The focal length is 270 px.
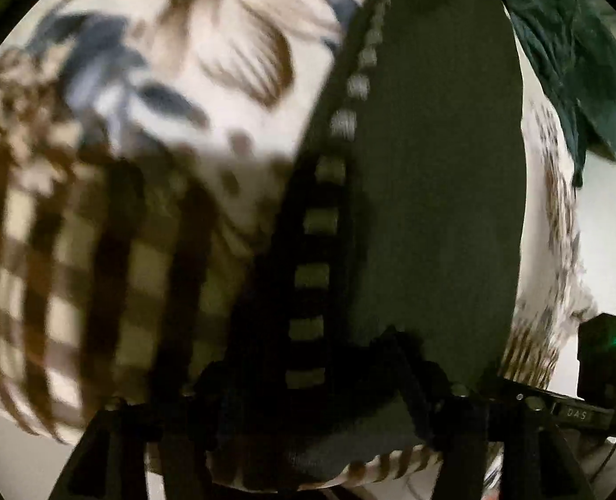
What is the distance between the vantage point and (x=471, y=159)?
0.538 ft

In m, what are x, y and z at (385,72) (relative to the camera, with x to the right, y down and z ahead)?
(0.043, -0.104, 0.129)

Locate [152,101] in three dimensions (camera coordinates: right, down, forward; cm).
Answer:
(-5.9, -5.7, 8.0)

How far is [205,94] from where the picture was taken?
8.9cm

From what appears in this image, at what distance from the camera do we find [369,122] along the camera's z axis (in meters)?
0.12

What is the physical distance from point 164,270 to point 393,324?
11.2cm

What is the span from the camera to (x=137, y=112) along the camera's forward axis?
0.08 meters

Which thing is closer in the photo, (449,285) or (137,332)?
(137,332)

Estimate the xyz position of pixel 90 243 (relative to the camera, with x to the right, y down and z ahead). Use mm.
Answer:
(-76, -4, 73)

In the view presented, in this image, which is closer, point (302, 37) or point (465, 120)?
point (302, 37)

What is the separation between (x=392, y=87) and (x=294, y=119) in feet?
0.23

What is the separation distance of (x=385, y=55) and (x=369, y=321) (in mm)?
154

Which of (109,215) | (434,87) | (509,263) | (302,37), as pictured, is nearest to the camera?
(109,215)

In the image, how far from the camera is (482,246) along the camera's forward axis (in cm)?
17.1

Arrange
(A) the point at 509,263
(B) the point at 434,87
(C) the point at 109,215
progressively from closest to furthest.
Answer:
1. (C) the point at 109,215
2. (B) the point at 434,87
3. (A) the point at 509,263

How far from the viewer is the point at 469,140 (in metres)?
0.16

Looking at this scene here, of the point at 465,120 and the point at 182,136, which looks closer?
the point at 182,136

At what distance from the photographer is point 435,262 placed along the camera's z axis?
5.76 inches

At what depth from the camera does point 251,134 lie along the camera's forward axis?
99mm

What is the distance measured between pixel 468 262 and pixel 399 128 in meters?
0.10

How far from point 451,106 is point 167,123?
0.583 feet

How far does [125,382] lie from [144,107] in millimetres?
104

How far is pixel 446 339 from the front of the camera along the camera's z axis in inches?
6.12
